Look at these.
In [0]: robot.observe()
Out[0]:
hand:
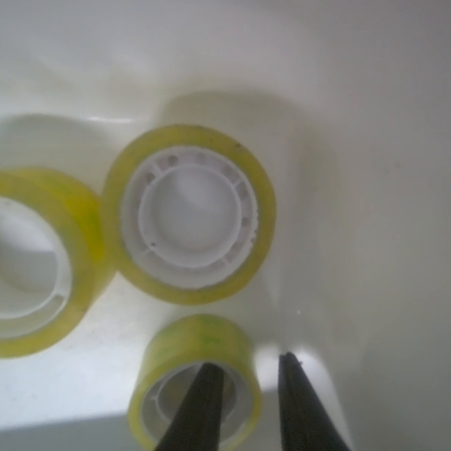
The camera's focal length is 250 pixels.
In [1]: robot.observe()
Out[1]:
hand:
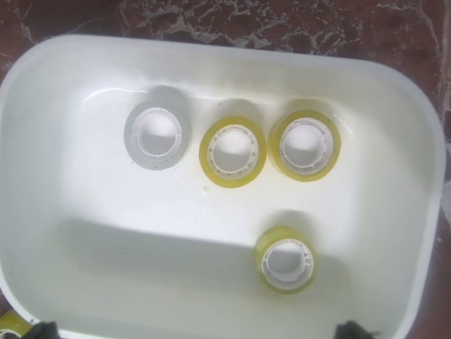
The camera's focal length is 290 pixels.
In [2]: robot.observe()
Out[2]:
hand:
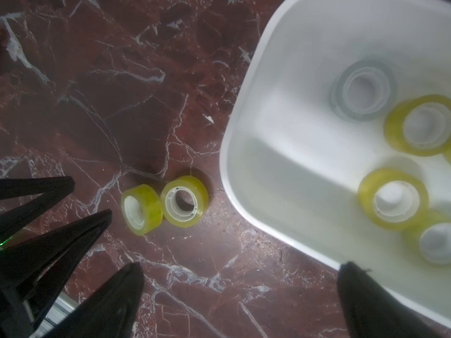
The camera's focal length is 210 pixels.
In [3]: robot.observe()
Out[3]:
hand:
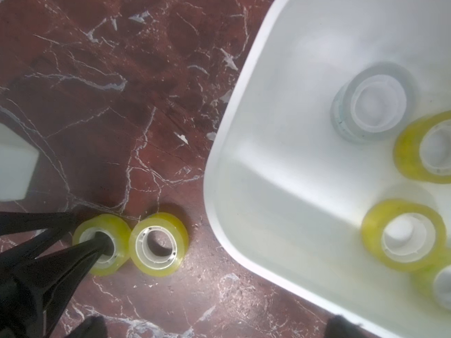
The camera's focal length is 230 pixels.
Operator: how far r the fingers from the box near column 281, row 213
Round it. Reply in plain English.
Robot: The box near column 281, row 213 lies roughly 11 cm from the fingertips.
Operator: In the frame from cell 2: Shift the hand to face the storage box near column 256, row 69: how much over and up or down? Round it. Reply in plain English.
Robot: Centering the claw on the storage box near column 256, row 69 means moving it 1 cm to the right and 7 cm up.
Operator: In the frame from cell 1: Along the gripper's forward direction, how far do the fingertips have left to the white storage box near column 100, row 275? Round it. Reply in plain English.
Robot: The approach depth from the fingertips to the white storage box near column 100, row 275 is about 11 cm.
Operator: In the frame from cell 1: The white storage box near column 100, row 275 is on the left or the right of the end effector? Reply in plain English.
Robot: To center on the white storage box near column 100, row 275, the arm must translate left.
